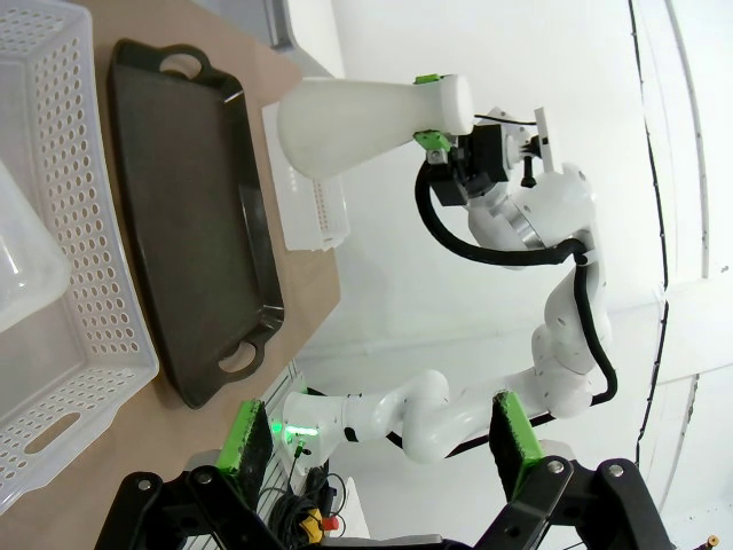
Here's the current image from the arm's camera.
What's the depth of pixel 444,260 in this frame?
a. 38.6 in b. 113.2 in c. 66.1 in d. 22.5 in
c. 66.1 in
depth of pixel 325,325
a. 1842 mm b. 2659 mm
a. 1842 mm
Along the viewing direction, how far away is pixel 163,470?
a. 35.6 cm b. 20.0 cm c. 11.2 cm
a. 35.6 cm
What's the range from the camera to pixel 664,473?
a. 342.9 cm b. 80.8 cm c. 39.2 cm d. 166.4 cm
d. 166.4 cm
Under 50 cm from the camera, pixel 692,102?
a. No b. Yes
a. No
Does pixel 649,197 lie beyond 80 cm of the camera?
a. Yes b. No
a. Yes
